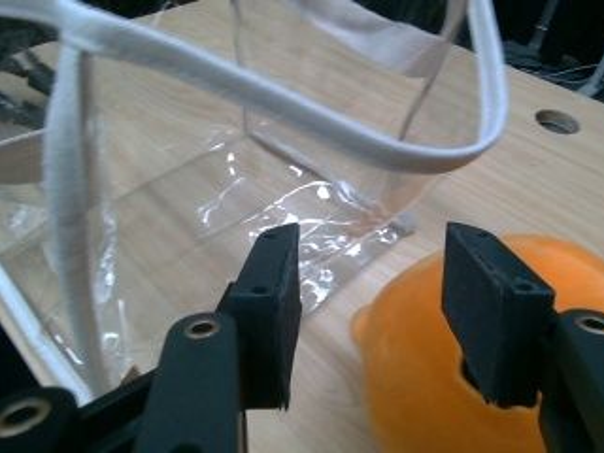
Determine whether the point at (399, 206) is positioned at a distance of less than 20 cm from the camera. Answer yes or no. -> No.
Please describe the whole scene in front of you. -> My two black gripper fingers are above a light wood-grain table, with a smooth, rounded orange object at the right. An open, see-through plastic bag with white fabric edging stands on the table beyond and to the left. There is a round hole in the tabletop near the far right, and the area past the table is dark with some cables.
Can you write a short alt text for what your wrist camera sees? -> Black gripper fingers reach over a wooden table near a clear plastic bag with white trim and a rounded orange object.
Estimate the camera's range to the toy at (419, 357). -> About 16.3 cm.
